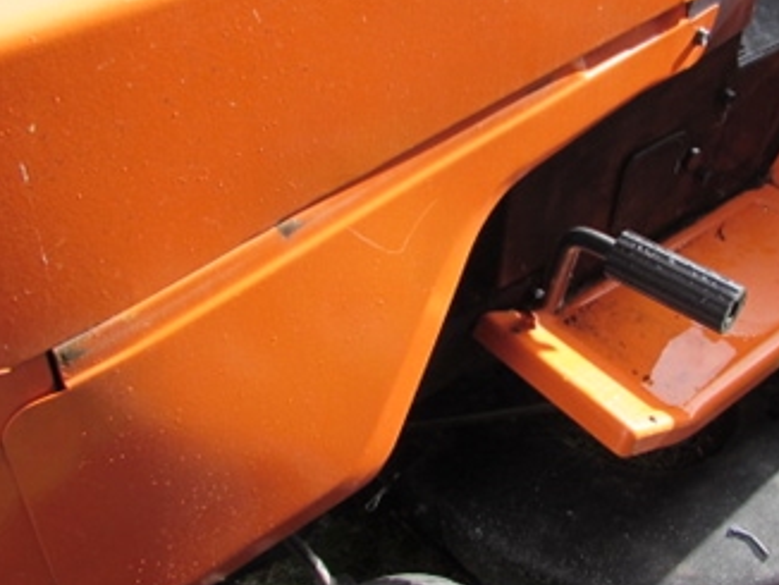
estimated 3D distance, the orange footrest platform @ (679, 354) to the control lever @ (651, 275) (centimetres):
17.9
estimated 3D distance, the point at (106, 388) to the point at (197, 294) (centimetres):
7.6
estimated 3D distance, the point at (173, 497) to the point at (151, 103) (centimetres):
25.5
